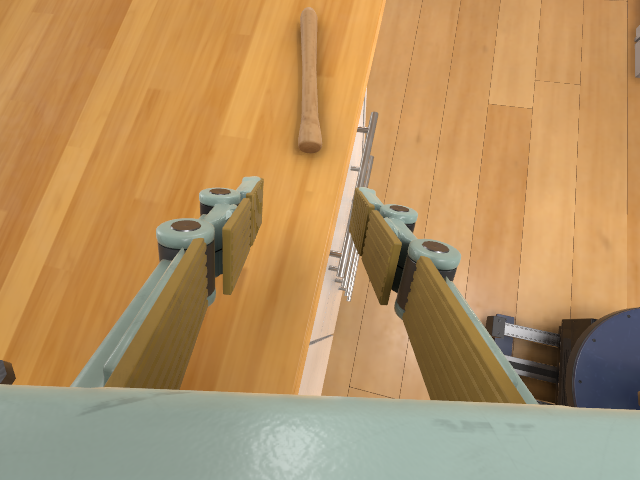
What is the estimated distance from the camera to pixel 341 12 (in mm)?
438

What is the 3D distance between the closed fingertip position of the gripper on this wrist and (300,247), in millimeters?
161

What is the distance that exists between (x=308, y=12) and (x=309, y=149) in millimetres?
193

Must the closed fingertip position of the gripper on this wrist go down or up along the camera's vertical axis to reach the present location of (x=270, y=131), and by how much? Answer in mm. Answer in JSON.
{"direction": "up", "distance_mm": 122}

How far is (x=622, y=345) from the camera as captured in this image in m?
0.865

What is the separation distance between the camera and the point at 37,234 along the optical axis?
15.76 inches

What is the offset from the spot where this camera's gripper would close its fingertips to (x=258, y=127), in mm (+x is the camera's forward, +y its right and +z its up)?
(205, -71, 128)

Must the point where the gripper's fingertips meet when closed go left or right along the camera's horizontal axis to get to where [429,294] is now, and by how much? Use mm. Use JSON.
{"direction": "right", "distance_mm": 45}

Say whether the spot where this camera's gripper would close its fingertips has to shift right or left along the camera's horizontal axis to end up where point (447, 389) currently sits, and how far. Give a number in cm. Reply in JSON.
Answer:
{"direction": "right", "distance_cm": 4.3}

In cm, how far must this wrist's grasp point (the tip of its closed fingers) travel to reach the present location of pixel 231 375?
22.0

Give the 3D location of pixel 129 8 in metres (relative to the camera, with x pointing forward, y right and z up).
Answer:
(0.484, -0.289, 0.351)

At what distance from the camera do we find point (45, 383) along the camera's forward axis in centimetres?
35.1

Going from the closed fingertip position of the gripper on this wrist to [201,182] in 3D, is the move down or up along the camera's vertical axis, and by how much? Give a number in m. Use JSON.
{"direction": "up", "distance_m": 0.056}

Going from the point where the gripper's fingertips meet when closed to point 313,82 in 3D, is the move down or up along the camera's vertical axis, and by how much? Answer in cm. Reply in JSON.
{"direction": "up", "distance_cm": 17.7}

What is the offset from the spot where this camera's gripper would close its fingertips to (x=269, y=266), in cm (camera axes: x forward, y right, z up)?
(15.7, -4.9, -4.4)

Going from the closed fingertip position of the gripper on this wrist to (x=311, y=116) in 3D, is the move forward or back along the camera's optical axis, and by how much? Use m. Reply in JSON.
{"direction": "forward", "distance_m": 0.173}

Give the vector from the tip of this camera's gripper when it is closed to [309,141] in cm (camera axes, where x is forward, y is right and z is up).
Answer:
(16.2, -0.5, 9.7)

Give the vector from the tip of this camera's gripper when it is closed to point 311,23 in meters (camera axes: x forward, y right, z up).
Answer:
(0.212, -0.004, 0.264)

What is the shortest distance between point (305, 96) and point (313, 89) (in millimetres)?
14
